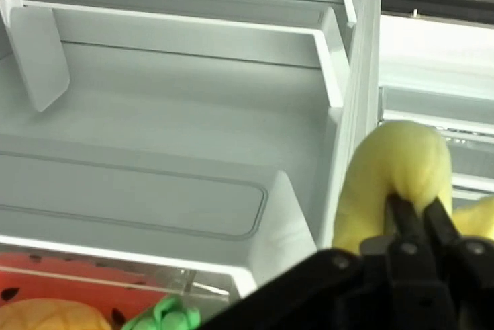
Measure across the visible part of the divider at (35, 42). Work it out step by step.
Actual size: about 13.0 cm
Edge pixels: (23, 1), (54, 102)
Size in the image = sqrt((54 - 23)^2 + (102 - 1)^2) = 106 px
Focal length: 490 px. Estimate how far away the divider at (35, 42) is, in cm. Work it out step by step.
Depth = focal length * actual size / size in the image = 490 * 13.0 / 106 = 60.1 cm
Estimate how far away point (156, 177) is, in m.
0.31
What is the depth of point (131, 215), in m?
0.28
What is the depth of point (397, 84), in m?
1.39
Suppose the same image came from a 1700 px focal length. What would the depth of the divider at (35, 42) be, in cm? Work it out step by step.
Depth = focal length * actual size / size in the image = 1700 * 13.0 / 106 = 208.5 cm
